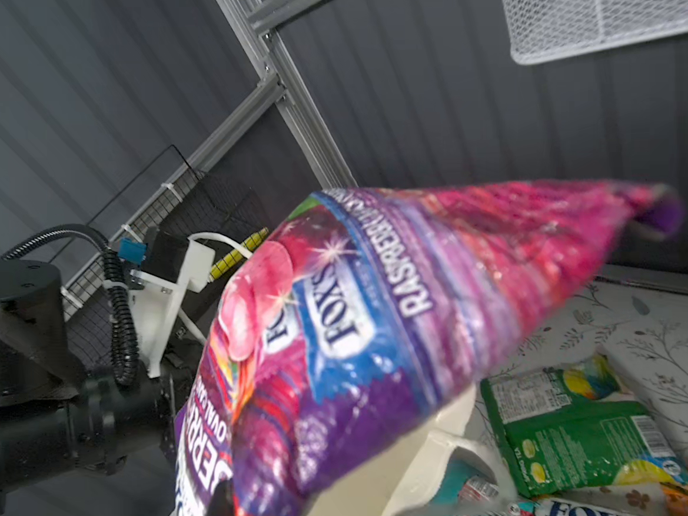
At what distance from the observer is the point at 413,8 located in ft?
1.72

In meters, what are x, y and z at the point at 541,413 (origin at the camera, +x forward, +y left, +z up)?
(0.496, -0.209, -0.164)

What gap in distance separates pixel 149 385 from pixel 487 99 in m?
0.52

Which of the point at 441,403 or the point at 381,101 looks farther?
the point at 381,101

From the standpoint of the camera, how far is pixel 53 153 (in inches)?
18.57

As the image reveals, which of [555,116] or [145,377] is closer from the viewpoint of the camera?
[145,377]

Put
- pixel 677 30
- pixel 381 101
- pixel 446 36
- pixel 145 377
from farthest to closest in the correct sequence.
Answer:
pixel 381 101, pixel 446 36, pixel 677 30, pixel 145 377

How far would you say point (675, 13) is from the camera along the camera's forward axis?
303 mm

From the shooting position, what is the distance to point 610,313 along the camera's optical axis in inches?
22.89

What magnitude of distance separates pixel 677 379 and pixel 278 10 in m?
0.65

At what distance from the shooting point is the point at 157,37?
55.5 centimetres

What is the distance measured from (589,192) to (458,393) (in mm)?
48

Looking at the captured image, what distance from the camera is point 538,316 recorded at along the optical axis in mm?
82

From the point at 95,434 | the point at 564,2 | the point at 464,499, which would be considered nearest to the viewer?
the point at 95,434

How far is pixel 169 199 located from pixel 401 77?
38.0 centimetres

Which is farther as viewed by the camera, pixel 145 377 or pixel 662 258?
pixel 662 258

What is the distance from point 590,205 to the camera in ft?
0.30

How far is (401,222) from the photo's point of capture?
94 millimetres

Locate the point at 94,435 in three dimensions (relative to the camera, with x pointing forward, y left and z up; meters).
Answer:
(0.207, 0.150, -0.101)

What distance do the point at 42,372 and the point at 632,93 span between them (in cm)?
57.3

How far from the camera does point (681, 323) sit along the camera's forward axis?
0.54 m

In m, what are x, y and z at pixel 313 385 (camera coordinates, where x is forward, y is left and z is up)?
(0.078, 0.007, -0.024)

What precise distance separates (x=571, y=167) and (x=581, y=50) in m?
0.26
